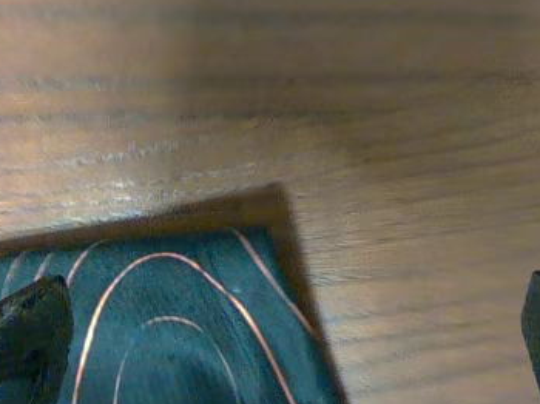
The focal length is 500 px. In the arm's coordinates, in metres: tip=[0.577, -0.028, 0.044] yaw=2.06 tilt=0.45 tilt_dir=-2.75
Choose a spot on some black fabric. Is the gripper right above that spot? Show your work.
Black fabric: pixel (196, 341)
Where the gripper would land: (285, 257)
Offset right in the picture ≈ -0.025 m
Offset up in the picture ≈ -0.023 m
Picture right, in the arm's axes = (cos(yaw), sin(yaw)) = (cos(2.06), sin(2.06)) = (-0.470, 0.883)
Picture up, in the arm's axes = (-sin(yaw), cos(yaw)) = (-0.883, -0.470)
Move = offset right × picture right + offset up × picture up = -0.025 × (-0.470, 0.883) + (-0.023) × (-0.883, -0.470) = (0.032, -0.011) m
Goal = tip + move = (0.577, -0.028) + (0.032, -0.011) = (0.609, -0.039) m
Distance to move = √(0.032² + (-0.011)²) = 0.034 m
Lined up (within 0.02 m)? 0.034 ≥ 0.02, so no
